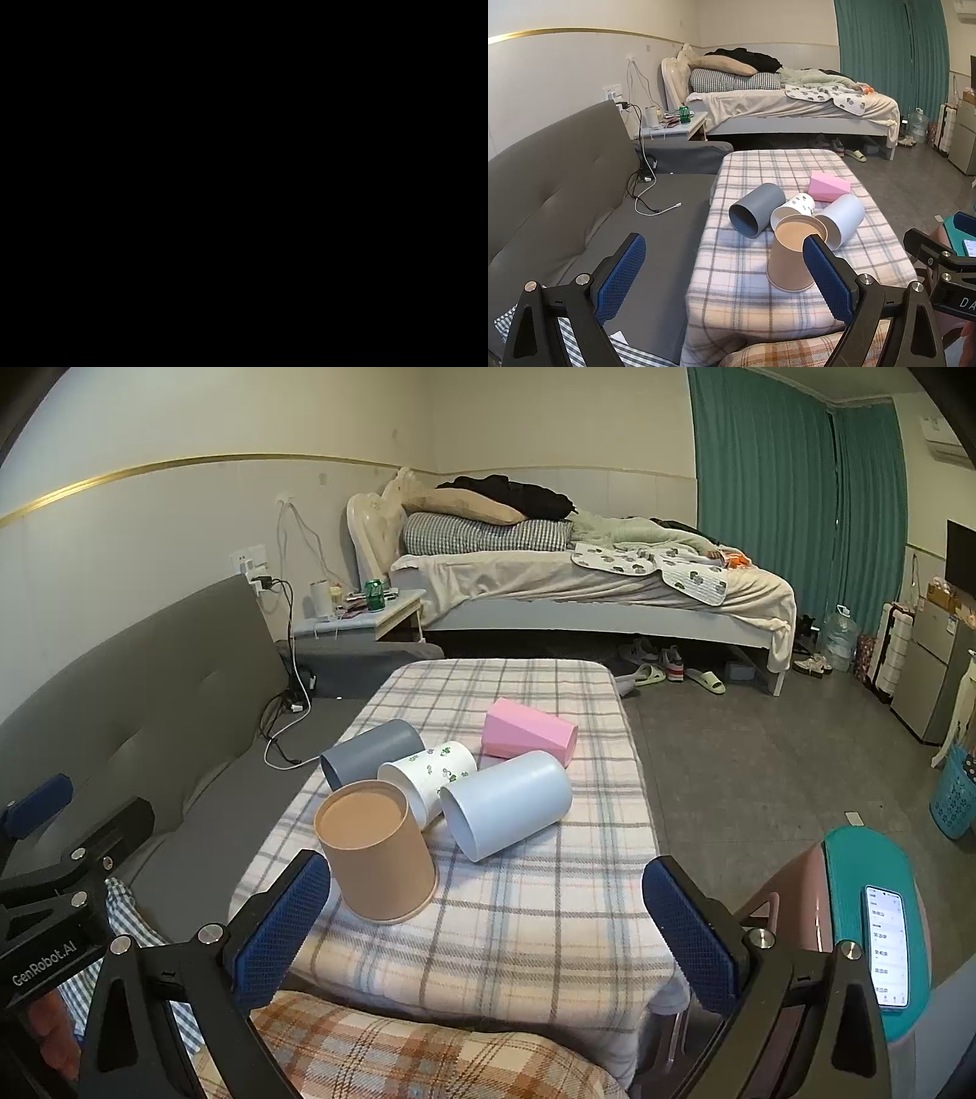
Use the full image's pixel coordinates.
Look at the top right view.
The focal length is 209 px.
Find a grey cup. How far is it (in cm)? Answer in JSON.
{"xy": [755, 209], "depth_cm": 35.3}
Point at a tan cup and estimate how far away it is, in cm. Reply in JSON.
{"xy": [790, 261], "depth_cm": 24.2}
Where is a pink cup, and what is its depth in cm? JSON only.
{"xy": [827, 185], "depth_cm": 41.2}
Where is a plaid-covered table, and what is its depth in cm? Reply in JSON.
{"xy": [758, 288], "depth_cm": 27.8}
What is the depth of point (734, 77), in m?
1.740
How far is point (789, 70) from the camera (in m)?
2.115
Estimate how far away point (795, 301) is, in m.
0.249
